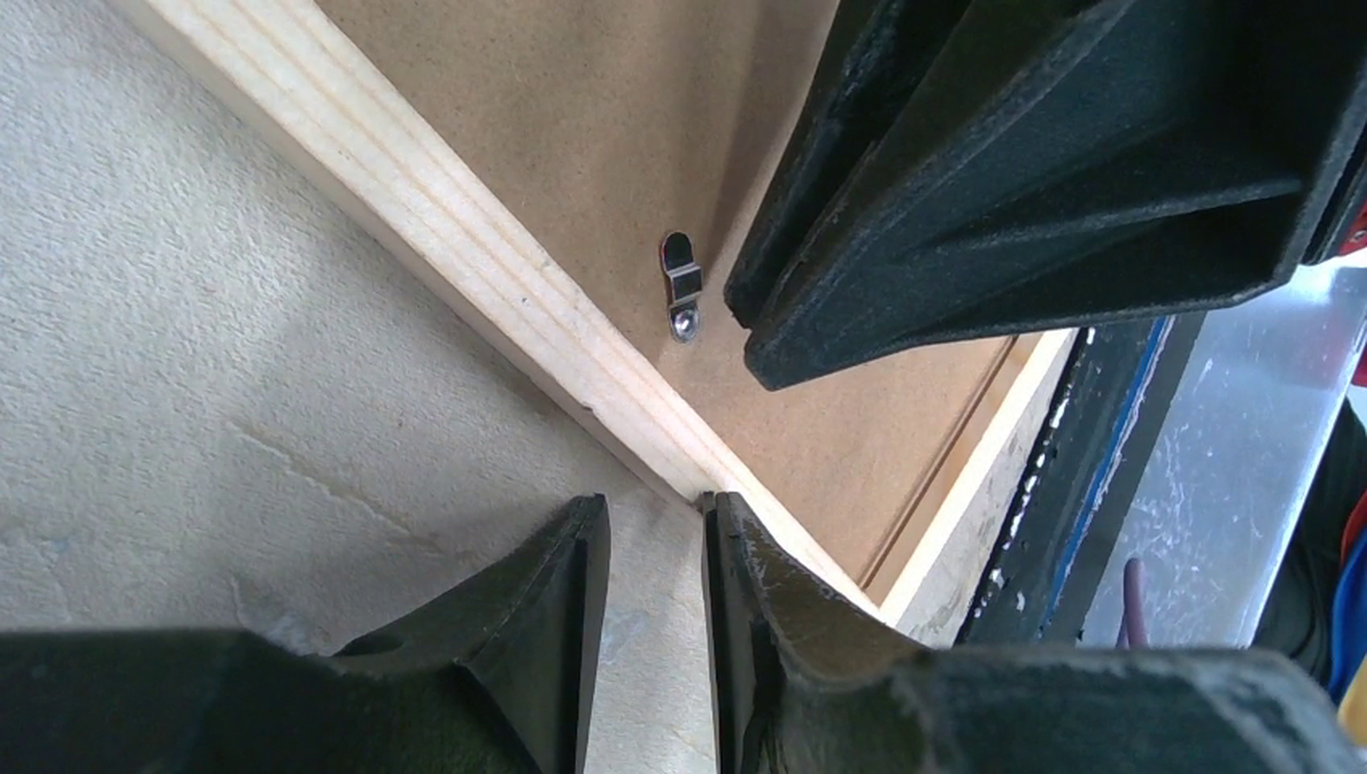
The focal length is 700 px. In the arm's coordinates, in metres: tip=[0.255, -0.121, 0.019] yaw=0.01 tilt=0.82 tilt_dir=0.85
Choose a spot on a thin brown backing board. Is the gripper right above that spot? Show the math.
Thin brown backing board: at (614, 105)
Spot straight below the gripper: (657, 510)
Error right in the image ≈ -0.007 m
Error up in the image ≈ 0.080 m
Image right, in the arm's axes = (cos(yaw), sin(yaw)) = (cos(0.01), sin(0.01)) = (1.000, 0.010)
Image up, in the arm's axes = (-sin(yaw), cos(yaw)) = (-0.010, 1.000)
Move = error right × image right + error up × image up = -0.007 × (1.000, 0.010) + 0.080 × (-0.010, 1.000) = (-0.008, 0.080) m
Target = tip + move = (0.255, -0.121) + (-0.008, 0.080) = (0.247, -0.041) m
Length of the move = √((-0.008)² + 0.080²) = 0.080 m
Lined up (within 0.02 m)? 0.080 ≥ 0.02, so no
